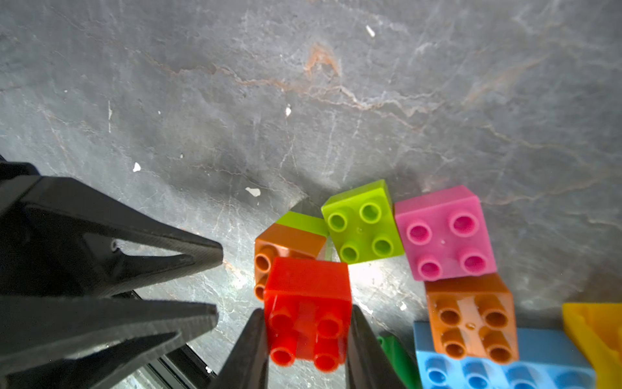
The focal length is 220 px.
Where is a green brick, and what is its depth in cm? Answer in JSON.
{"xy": [357, 212], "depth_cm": 10.3}
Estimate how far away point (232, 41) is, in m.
0.126
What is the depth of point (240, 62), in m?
0.127
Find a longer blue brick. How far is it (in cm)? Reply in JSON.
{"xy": [551, 366], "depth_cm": 9.0}
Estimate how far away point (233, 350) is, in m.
0.069
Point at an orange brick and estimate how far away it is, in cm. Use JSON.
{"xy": [469, 303], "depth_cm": 9.6}
